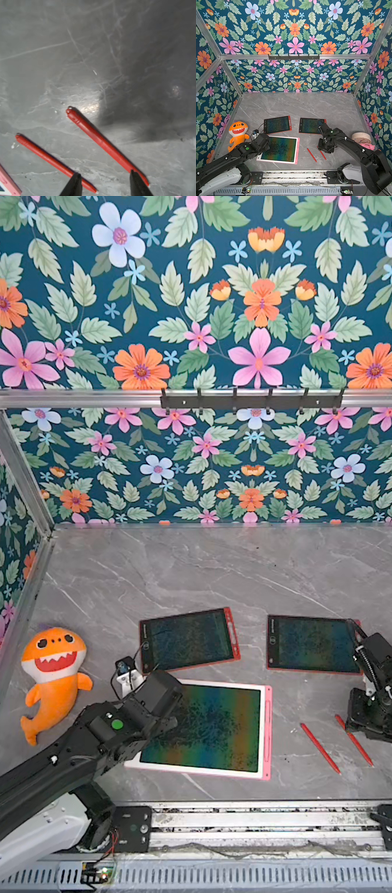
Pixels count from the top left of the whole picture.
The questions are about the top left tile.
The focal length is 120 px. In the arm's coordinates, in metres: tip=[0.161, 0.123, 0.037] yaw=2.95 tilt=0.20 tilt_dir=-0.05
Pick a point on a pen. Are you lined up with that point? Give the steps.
Pen: at (53, 162)
Going straight down, the gripper lands at: (105, 150)
Gap right in the image: about -0.061 m
Gap up in the image: about -0.029 m
Image right, in the arm's axes = (cos(yaw), sin(yaw)) = (cos(2.95), sin(2.95)) = (-0.982, 0.190)
Image up, in the arm's axes = (-sin(yaw), cos(yaw)) = (-0.190, -0.982)
Move = gap right * image right + gap up * image up = -0.061 * (-0.982, 0.190) + (-0.029) * (-0.190, -0.982) = (0.065, 0.017) m
Goal = tip + move = (0.161, 0.123) + (0.065, 0.017) = (0.226, 0.140) m
Length of the move = sqrt(0.065^2 + 0.017^2) = 0.067 m
Lined up (within 0.02 m)? 0.067 >= 0.02, so no
